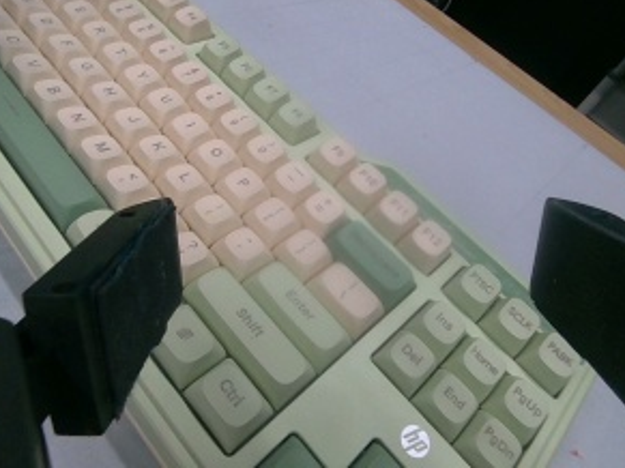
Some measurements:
I need the width of the Ctrl key at pixel (226, 400). Give it in cm. Use a full sentence.
Answer:
Measured across, the Ctrl key at pixel (226, 400) comes to 1.6 cm.
what is distance between the green space bar at pixel (67, 196) and the Ctrl key at pixel (226, 400)
Give it in cm. Use a full sentence.
Answer:
Taking depth into account, the green space bar at pixel (67, 196) and the Ctrl key at pixel (226, 400) are 9.1 cm apart.
Depth check: which is nearer the camera, the keyboard or the Ctrl key at pixel (226, 400)? Use a full sentence.
Answer:
Looking at the keyboard and the Ctrl key at pixel (226, 400), the camera sits closer to the Ctrl key.
depth from camera for the green space bar
Give it in cm. Use a full sentence.
Answer:
The green space bar is at a depth of 16.4 cm.
